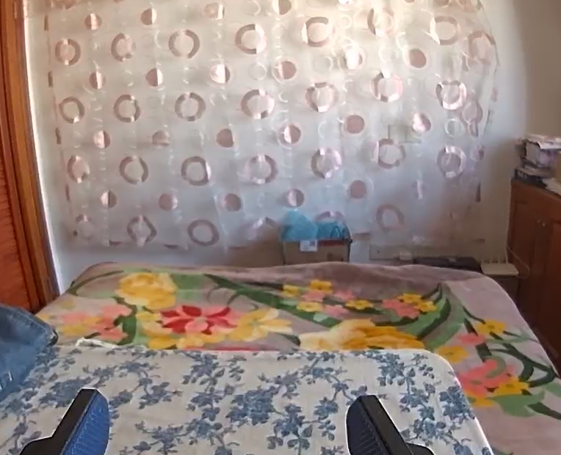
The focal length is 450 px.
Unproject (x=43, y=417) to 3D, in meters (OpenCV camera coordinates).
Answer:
(-0.256, 0.205, 0.413)

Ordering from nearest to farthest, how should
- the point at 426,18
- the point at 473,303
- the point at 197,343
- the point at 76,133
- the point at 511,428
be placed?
1. the point at 511,428
2. the point at 197,343
3. the point at 473,303
4. the point at 426,18
5. the point at 76,133

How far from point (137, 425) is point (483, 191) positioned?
6.854ft

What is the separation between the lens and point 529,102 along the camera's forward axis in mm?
1990

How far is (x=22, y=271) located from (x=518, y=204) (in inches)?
85.32

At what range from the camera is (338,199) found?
2.19m

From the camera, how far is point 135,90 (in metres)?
2.08

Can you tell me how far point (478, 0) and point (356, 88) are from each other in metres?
0.80

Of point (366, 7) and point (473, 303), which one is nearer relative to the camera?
point (473, 303)

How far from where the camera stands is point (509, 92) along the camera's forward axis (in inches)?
78.09

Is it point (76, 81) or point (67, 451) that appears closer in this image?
point (67, 451)

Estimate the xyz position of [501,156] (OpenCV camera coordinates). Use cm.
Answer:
(110.9, -37.5, 205.8)

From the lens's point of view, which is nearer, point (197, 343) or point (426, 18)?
point (197, 343)

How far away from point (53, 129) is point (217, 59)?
937 millimetres

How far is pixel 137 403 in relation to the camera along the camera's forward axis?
0.45 metres

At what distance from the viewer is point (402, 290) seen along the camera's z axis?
4.556 ft

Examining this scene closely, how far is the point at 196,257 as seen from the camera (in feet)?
7.47

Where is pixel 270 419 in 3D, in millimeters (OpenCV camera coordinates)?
(-7, 191, 425)

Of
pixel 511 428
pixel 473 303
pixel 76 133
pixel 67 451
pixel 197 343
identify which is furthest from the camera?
pixel 76 133

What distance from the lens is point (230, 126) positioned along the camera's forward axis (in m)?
2.12

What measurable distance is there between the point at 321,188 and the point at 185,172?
0.66 m

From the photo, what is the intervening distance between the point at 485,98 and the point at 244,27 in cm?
118.7

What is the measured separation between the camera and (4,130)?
121.4 cm
